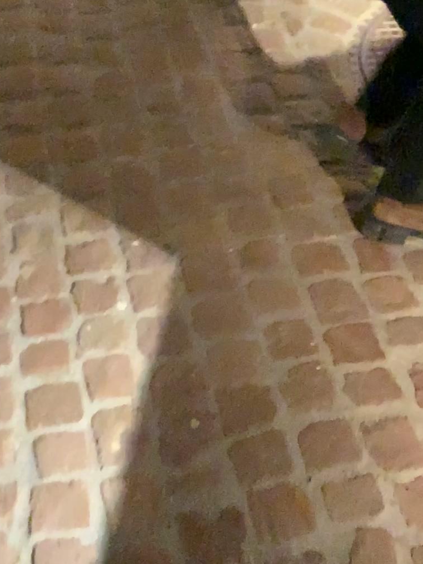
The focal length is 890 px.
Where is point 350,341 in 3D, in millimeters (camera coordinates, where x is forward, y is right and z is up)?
(1623, 248, -105)

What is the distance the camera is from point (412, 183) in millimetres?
1645

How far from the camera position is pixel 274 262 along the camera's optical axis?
1731 mm

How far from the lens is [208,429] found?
150cm

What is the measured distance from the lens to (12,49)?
6.92 ft

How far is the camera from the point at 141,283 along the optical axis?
66.3 inches

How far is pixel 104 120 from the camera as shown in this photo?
1970 millimetres

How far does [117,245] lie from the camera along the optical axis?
1.74m

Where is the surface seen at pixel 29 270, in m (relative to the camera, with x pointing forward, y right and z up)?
(1.69, -0.35, 0.02)

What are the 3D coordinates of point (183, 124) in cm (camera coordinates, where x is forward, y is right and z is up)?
(198, -6, 35)

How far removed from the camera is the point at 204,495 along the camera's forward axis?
1.43 metres

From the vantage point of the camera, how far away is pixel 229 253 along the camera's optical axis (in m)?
1.74
